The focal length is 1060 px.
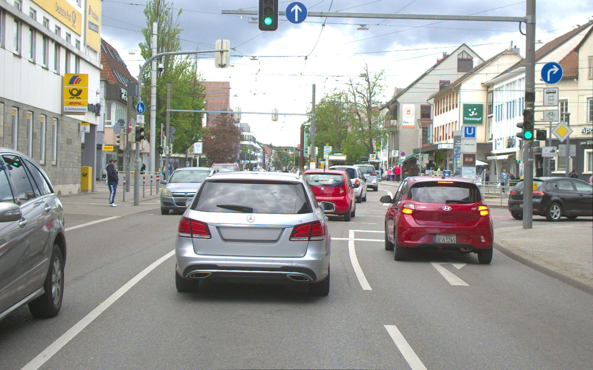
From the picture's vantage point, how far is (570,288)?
14.7 meters

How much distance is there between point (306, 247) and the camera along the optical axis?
11436 millimetres

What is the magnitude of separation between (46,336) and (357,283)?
19.3 ft

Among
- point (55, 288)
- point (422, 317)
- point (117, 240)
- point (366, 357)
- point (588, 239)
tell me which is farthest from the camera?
point (588, 239)

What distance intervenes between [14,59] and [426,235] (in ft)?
70.1

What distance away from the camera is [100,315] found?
35.3 feet

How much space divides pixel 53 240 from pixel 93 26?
40.8m

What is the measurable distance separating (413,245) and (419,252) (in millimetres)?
168

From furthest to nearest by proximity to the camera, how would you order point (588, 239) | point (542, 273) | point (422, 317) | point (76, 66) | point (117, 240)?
point (76, 66) → point (588, 239) → point (117, 240) → point (542, 273) → point (422, 317)

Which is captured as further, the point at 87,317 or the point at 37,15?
the point at 37,15

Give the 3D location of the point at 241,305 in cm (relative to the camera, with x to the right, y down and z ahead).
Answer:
(-59, 136, 1170)

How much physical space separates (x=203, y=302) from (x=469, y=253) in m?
7.00

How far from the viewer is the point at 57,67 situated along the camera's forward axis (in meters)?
41.7

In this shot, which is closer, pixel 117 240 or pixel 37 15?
pixel 117 240

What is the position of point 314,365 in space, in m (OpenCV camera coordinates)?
(0.16, 1.45, 8.38)

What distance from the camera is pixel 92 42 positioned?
162ft

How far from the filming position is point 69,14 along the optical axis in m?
43.6

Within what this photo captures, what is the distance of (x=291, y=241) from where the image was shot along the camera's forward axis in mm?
11414

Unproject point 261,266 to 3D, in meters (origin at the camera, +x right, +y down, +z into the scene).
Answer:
(-0.35, 0.91, 11.32)

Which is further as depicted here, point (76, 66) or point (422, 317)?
point (76, 66)

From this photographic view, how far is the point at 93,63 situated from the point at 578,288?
3791cm

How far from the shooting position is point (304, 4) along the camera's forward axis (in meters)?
27.7

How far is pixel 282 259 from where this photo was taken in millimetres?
11387
